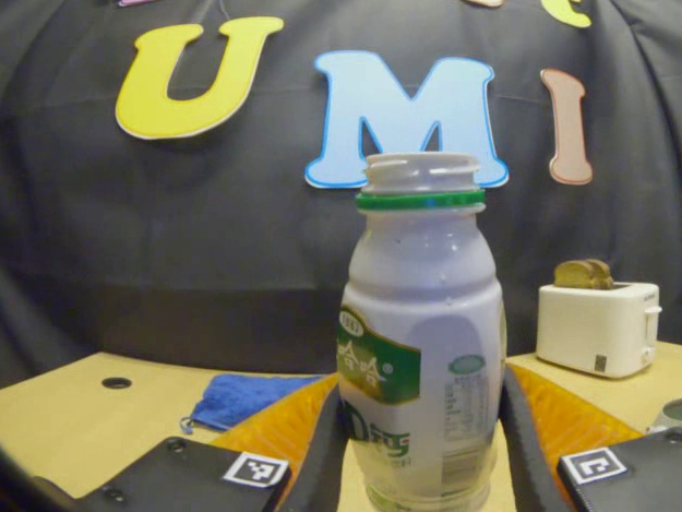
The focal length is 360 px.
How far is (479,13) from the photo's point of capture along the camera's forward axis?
61.2 cm

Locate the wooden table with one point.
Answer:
(80, 415)

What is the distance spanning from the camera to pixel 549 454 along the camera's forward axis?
0.223ft

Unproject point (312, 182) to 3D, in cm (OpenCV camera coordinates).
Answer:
(-5.1, -13.7, 58.6)

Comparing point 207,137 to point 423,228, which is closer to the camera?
point 423,228

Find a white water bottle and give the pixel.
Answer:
(423, 333)

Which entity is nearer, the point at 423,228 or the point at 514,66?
the point at 423,228

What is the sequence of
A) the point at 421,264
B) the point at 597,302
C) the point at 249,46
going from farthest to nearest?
the point at 249,46
the point at 597,302
the point at 421,264

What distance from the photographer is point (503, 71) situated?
24.09 inches

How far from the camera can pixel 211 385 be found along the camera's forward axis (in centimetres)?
46.6

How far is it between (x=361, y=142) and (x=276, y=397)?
48.2 centimetres

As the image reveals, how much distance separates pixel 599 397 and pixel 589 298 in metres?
0.19

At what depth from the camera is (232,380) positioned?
505 millimetres

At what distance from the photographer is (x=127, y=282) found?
0.59 meters

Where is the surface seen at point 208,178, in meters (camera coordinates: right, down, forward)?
(-0.239, -0.144, 0.581)

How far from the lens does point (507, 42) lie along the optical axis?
2.020 ft

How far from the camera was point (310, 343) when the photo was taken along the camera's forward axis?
0.61 meters

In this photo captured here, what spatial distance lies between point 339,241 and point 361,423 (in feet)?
1.62

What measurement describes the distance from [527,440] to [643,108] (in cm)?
105.1
